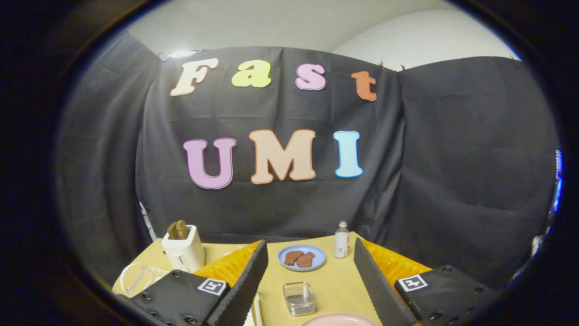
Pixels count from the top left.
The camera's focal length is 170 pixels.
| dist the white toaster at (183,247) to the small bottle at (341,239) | 59.8 cm |
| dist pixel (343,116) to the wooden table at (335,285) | 103.7 cm |
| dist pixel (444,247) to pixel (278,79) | 153.1 cm |
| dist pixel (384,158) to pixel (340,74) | 74.6 cm |
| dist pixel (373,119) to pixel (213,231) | 132.0 cm |
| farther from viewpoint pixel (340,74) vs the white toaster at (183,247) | Pixel (340,74) |
